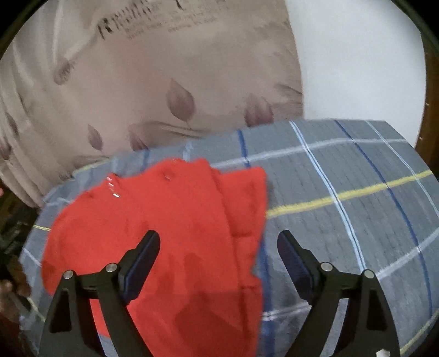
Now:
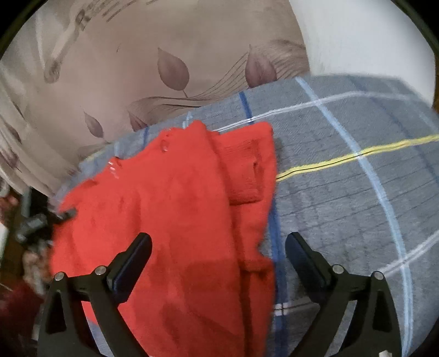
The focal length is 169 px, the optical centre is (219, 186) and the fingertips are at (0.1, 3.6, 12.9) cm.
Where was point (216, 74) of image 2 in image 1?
[219, 110]
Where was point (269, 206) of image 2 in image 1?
[259, 237]
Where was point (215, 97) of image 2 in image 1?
[215, 130]
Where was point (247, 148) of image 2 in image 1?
[244, 189]
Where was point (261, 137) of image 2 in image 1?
[256, 180]
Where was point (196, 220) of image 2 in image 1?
[201, 246]
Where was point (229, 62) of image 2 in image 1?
[232, 101]
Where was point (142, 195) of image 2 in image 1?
[144, 216]
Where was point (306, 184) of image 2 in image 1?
[289, 221]
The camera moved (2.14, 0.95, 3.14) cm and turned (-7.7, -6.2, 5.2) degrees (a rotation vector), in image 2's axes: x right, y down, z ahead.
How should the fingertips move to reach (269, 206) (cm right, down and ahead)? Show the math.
Same point in image 1: (259, 237)
Lens distortion: too large to triangulate
Depth ≈ 12.7 cm
Right of the camera ≈ 3.9 cm
Down from the camera ≈ 1.6 cm
Offset = (right, down, depth) − fingertips = (3.9, 1.6, 12.7) − (0.1, 3.6, 12.9) = (3.8, -2.0, -0.2) cm
Is that point where the fingertips would close? no
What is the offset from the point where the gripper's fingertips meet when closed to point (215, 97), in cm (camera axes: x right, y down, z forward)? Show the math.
Same point in image 1: (215, 130)
Lens distortion: significant, but it mostly cancels in the depth
Without the rotation = (215, 130) rotated by (7.7, 6.2, -5.2) degrees = (227, 103)
Disparity in x = 227 − 215 = 12 px
Pixels from centre = 227 − 219 = 8 px
Depth = (focal length × move right − pixels from centre × move ahead) ÷ disparity = (169 × 2.14 − 8 × 3.14) ÷ 12 = (361.66 − 25.12) ÷ 12 = 336.54 ÷ 12 = 28.0 cm
Right of the camera ≈ -0.7 cm
Down from the camera ≈ -16.4 cm
Offset = (right, down, depth) − fingertips = (-0.7, -16.4, 28.0) − (0.1, 3.6, 12.9) = (-0.8, -20.0, 15.1) cm
Is that point where the fingertips would close? no
